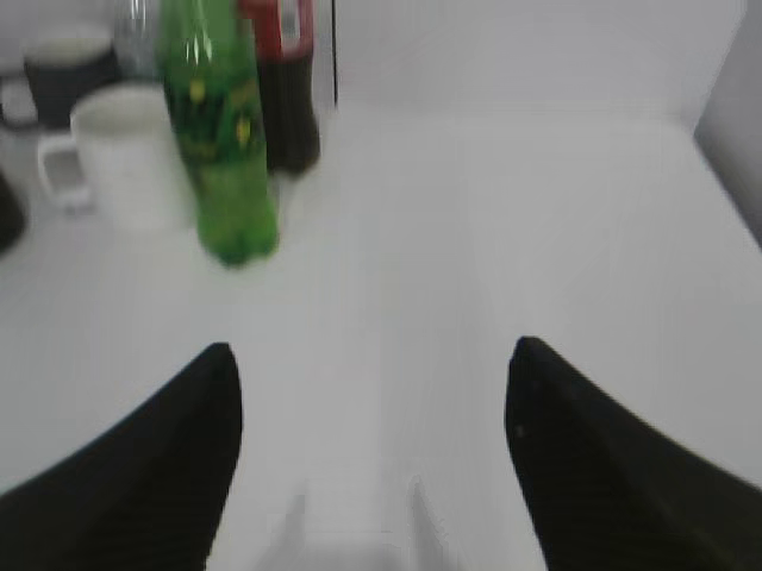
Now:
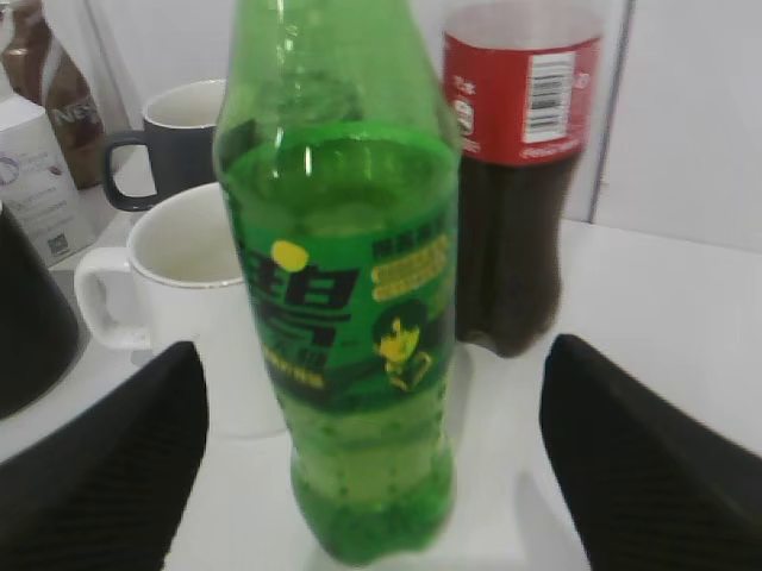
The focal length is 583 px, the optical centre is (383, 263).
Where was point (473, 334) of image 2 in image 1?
[277, 168]
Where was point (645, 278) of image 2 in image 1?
[367, 131]
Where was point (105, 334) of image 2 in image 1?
[55, 196]
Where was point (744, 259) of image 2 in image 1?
[417, 115]
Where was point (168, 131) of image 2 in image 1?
[45, 70]
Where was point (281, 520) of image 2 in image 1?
[195, 258]
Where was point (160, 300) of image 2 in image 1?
[101, 153]
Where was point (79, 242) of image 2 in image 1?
out of view
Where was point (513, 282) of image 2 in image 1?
[292, 131]
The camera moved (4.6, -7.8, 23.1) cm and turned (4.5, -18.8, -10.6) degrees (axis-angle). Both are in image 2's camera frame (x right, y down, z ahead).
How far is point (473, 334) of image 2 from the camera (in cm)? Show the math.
In image 1: (277, 168)
Lens distortion: small
Corrected for the turn = (277, 168) rotated by (-4.5, 18.8, 10.6) degrees = (484, 215)
Shift in y = 215 - 334 = -119 px
Pixels from centre = 215 - 263 = -48 px
Depth = (focal length · move down - pixels from centre · move ahead) / shift = (583 · (-7.8) - (-48) · 23.1) / (-119) = (-4547.4 - (-1108.8)) / (-119) = -3438.6 / (-119) = 28.9 cm
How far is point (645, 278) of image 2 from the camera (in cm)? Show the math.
In image 1: (367, 131)
Lens distortion: small
Corrected for the turn = (367, 131) rotated by (-4.5, 18.8, 10.6) degrees = (583, 190)
Shift in y = 190 - 278 = -88 px
Pixels from centre = 190 - 263 = -73 px
Depth = (focal length · move down - pixels from centre · move ahead) / shift = (583 · (-7.8) - (-73) · 23.1) / (-88) = (-4547.4 - (-1686.3)) / (-88) = -2861.1 / (-88) = 32.5 cm
